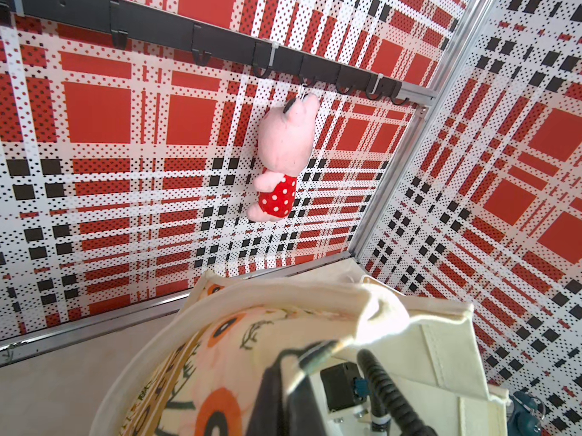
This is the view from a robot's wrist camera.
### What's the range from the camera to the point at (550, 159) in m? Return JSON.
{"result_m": 0.574}

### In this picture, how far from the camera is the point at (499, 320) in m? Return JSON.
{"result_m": 0.670}

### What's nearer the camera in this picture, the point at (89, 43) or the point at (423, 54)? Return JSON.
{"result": "point at (89, 43)"}

